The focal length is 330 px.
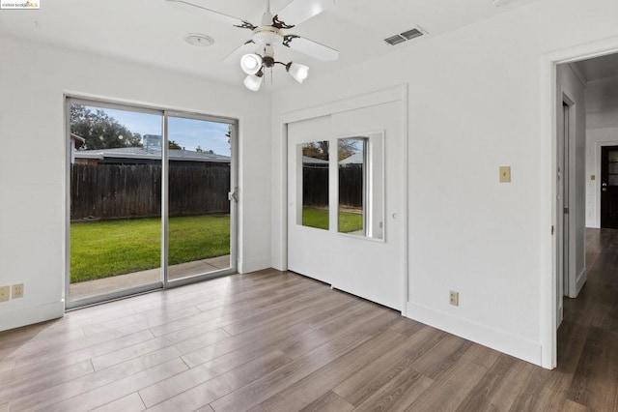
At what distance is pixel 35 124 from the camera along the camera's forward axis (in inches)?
119

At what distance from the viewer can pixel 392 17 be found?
8.38 ft

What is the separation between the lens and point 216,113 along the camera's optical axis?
4285mm

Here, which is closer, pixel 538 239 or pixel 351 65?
pixel 538 239

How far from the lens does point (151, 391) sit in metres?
2.06

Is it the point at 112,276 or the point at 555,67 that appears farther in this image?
the point at 112,276

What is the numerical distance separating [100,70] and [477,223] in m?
3.89

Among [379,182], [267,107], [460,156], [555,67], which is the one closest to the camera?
[555,67]

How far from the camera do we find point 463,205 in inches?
109

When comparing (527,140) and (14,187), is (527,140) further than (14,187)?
No

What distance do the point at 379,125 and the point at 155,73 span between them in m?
2.57

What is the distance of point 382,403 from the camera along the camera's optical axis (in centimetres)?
196

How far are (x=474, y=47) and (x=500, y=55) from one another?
9.2 inches

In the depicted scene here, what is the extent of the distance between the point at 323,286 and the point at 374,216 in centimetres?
117

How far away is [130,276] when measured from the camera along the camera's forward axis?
13.3 feet

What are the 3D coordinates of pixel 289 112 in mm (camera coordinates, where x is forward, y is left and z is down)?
(4539, 273, -1287)

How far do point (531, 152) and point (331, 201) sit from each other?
7.16 feet

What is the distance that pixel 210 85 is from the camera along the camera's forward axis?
13.7ft

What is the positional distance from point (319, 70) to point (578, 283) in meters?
3.93

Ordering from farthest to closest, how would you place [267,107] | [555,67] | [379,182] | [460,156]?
[267,107] > [379,182] > [460,156] > [555,67]

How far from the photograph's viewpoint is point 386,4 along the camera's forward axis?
2350 millimetres

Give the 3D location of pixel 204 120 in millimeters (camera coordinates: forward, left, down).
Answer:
(4301, 1371, -1119)

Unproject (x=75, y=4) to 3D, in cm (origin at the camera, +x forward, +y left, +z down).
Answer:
(238, 169, -146)
